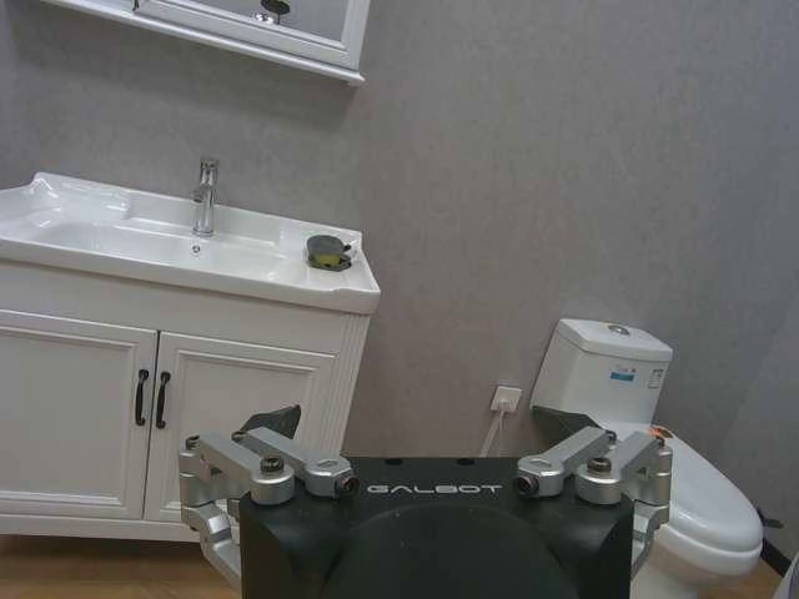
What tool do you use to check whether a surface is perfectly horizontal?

A spirit level

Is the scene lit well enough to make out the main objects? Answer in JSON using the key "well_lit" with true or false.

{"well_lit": true}

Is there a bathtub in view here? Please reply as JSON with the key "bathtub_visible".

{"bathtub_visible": "no"}

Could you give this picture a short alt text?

Robot gripper in a grey-walled bathroom

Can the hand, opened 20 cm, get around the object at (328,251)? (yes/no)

yes

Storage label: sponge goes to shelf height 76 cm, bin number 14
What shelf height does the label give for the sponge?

The label gives a shelf height of 76 cm.

